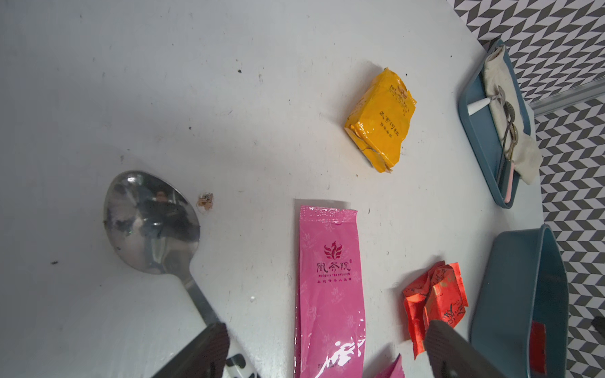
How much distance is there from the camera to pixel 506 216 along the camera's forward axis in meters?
0.447

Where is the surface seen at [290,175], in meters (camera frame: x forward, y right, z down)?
(0.185, -0.009, -0.010)

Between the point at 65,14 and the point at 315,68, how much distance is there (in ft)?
0.546

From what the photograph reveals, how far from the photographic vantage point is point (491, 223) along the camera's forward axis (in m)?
0.399

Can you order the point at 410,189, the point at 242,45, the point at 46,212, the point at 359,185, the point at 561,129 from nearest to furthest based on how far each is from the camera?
the point at 46,212
the point at 242,45
the point at 359,185
the point at 410,189
the point at 561,129

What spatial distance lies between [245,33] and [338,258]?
0.185 metres

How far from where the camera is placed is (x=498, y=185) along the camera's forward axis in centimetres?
42.3

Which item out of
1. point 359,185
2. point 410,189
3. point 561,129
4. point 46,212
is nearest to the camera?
point 46,212

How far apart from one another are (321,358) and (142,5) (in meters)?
0.255

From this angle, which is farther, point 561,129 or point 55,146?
point 561,129

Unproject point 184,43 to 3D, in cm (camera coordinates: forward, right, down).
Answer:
(15.3, -7.8, -9.1)

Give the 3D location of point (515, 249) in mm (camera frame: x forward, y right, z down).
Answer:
(354, 337, 90)

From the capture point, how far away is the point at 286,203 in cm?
18.0

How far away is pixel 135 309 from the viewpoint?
12.3 cm

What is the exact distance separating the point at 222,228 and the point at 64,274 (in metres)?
0.075

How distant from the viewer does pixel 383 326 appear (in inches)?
8.74

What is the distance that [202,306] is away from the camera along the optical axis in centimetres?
14.0

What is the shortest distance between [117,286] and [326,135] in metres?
0.178

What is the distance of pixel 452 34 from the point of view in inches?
15.32

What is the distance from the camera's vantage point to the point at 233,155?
16.2 cm

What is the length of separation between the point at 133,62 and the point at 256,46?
86 millimetres

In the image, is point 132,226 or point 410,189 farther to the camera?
point 410,189

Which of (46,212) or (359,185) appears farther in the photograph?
(359,185)
